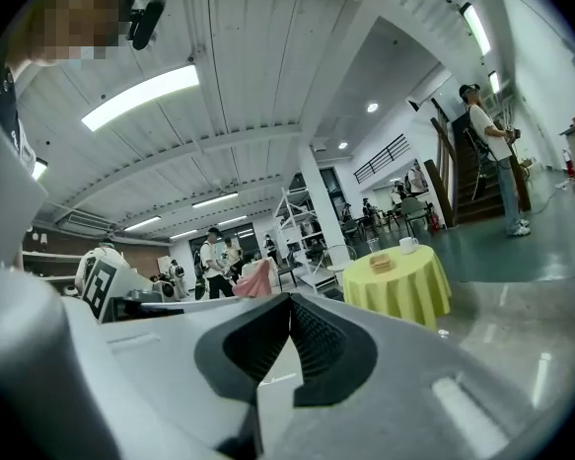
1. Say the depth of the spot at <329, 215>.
roughly 247.2 centimeters
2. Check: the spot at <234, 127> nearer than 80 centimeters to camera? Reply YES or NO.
NO
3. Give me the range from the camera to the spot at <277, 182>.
roughly 401.1 centimeters
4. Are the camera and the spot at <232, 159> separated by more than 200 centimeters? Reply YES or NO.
YES
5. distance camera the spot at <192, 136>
roughly 159.5 centimeters
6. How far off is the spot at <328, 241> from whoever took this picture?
roughly 245.8 centimeters
